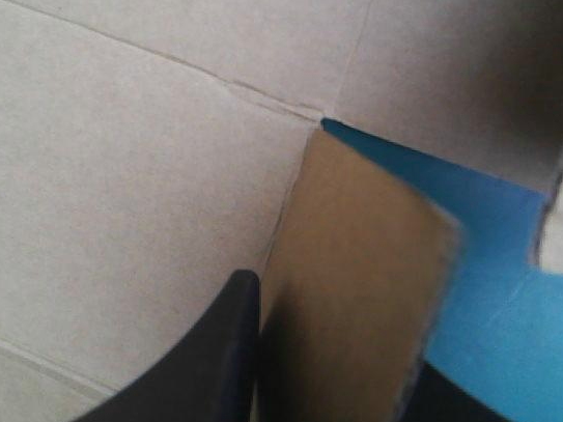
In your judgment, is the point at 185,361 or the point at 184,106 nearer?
the point at 185,361

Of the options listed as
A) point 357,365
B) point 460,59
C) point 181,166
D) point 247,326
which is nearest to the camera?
point 357,365

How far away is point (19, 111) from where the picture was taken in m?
0.154

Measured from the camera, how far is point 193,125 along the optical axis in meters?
0.144

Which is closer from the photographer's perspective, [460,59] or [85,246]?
[460,59]

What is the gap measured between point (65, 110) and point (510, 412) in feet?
0.503

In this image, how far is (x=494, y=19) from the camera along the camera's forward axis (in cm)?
12.3

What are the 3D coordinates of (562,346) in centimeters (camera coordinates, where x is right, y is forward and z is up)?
(7.5, 14.0, -3.6)

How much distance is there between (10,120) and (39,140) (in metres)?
0.011

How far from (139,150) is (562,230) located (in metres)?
0.117

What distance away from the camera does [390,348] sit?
6.2cm

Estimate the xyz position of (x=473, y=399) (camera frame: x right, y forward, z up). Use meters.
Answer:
(0.027, 0.074, -0.026)

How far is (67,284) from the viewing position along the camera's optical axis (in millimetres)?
165

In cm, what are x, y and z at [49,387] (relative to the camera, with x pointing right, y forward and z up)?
(-7.6, 17.6, -5.8)

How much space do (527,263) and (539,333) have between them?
2.0cm

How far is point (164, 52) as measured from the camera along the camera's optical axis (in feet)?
0.462

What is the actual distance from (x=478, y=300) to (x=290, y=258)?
59mm

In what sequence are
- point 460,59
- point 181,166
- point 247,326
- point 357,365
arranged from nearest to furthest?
1. point 357,365
2. point 247,326
3. point 460,59
4. point 181,166

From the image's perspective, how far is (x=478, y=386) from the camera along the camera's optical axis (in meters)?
0.147

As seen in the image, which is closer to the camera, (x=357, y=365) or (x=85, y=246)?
(x=357, y=365)

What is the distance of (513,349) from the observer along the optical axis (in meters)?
0.142

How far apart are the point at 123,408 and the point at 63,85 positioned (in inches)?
4.36

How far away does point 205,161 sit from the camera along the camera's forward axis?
0.480 ft
